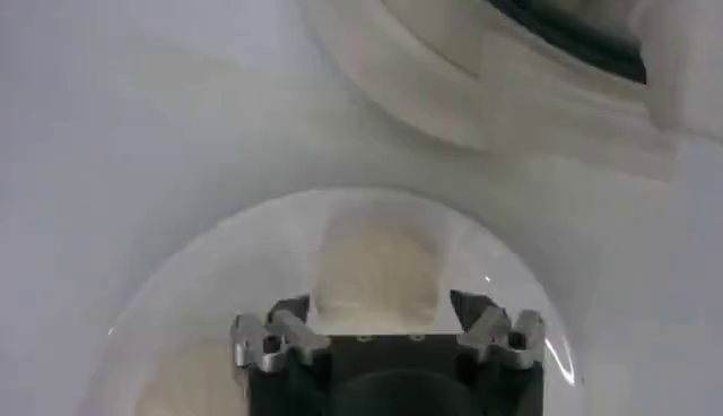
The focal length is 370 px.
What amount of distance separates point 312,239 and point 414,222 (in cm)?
6.6

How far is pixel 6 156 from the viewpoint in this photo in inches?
8.31

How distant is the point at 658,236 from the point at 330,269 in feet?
0.84

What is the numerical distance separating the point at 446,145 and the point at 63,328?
26.2 centimetres

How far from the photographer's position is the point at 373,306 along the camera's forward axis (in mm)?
233

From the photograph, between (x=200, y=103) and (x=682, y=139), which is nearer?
(x=200, y=103)

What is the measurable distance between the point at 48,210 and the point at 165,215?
6.5cm

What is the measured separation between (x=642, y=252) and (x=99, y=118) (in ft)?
1.28

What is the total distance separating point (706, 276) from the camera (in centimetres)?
29.1

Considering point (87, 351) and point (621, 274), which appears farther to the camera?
point (621, 274)

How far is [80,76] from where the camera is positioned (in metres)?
0.22

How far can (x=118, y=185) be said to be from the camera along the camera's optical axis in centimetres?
22.0

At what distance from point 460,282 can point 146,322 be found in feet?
0.64

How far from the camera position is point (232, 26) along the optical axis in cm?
23.9

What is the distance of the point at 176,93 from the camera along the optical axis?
23.0 centimetres

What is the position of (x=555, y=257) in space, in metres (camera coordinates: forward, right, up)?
(0.266, 0.139, -0.032)

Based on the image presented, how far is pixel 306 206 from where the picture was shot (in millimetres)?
227

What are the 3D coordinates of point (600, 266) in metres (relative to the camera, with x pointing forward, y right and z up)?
(0.273, 0.177, -0.039)

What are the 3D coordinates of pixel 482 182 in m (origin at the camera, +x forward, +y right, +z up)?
(0.260, 0.084, 0.022)

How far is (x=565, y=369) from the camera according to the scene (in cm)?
25.9
